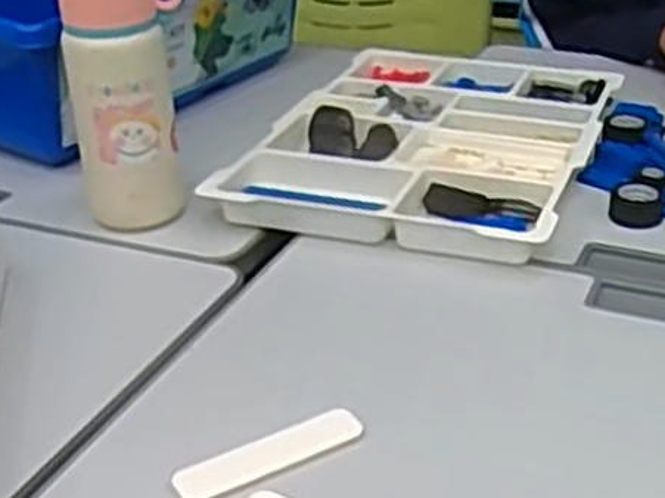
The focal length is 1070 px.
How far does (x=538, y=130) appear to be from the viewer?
0.923 metres

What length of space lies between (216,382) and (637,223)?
358 mm

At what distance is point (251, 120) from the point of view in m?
1.075

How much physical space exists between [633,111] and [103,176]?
1.558ft

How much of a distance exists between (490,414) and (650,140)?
1.297 ft

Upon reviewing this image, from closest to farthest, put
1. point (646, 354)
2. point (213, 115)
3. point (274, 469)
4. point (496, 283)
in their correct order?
point (274, 469) → point (646, 354) → point (496, 283) → point (213, 115)

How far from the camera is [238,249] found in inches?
32.28

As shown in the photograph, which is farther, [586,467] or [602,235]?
[602,235]

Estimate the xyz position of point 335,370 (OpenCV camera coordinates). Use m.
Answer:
(0.002, 0.073, 0.647)

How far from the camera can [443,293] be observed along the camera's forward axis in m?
0.721

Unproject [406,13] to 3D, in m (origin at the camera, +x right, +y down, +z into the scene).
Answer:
(0.108, -0.345, 1.575)

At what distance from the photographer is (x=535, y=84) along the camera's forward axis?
40.64 inches

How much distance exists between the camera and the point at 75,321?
2.324 ft

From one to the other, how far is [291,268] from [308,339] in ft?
0.320

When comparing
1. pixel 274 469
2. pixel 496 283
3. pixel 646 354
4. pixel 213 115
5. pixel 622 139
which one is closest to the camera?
pixel 274 469

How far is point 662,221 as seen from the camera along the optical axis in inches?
31.76

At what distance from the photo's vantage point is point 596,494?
0.565 metres

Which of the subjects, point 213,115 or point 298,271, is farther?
point 213,115

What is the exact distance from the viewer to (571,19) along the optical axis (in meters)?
1.249

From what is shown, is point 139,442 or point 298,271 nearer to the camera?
point 139,442

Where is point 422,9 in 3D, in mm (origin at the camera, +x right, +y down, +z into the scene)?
(132, -351, 1569)

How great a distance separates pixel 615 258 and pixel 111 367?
364mm

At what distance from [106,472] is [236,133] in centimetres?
51.2
